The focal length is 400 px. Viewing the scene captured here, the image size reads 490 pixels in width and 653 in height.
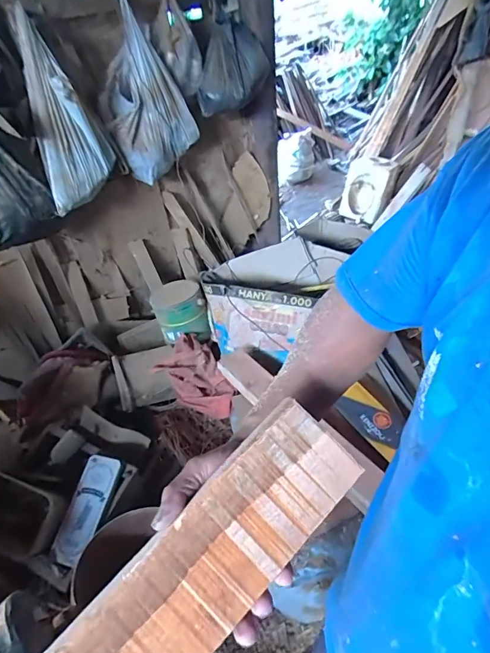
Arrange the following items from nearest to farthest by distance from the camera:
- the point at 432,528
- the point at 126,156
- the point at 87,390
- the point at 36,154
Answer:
the point at 432,528 → the point at 36,154 → the point at 126,156 → the point at 87,390

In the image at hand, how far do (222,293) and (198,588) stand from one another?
3.434 ft

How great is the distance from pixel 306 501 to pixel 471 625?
14.4cm

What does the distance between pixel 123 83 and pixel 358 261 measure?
1032 mm

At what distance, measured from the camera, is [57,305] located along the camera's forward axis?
4.745 ft

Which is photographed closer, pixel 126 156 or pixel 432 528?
pixel 432 528

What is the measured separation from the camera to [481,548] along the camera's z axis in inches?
7.56

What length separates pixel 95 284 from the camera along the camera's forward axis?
1.46 meters

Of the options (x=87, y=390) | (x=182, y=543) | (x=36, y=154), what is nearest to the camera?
(x=182, y=543)

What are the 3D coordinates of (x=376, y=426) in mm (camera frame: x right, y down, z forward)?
(348, 265, 1067)

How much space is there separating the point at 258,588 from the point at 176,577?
0.06m

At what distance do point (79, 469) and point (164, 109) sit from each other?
107.3cm

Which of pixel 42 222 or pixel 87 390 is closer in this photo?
pixel 42 222

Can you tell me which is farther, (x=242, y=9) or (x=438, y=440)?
(x=242, y=9)

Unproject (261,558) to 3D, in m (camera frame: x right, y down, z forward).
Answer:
(0.013, 0.181, 0.314)

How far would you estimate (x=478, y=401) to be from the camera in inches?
7.99

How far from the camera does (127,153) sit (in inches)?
48.05

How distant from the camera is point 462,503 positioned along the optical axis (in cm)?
21.1

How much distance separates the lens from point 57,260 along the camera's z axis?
1.37 m

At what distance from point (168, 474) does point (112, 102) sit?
109.6 cm

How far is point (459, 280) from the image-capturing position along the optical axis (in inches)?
9.83

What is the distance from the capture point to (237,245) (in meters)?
1.71

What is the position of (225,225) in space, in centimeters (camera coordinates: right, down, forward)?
(-7.9, -41.8, 166.2)
